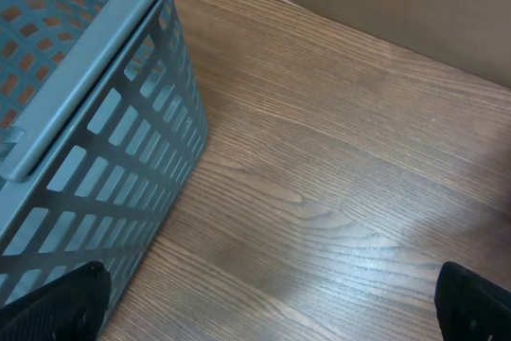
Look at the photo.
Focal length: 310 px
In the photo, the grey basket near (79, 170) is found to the left of the gripper.
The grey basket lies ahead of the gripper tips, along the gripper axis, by 0.07 meters.
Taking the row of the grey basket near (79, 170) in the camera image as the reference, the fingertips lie below it.
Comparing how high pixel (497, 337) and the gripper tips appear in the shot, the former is lower.
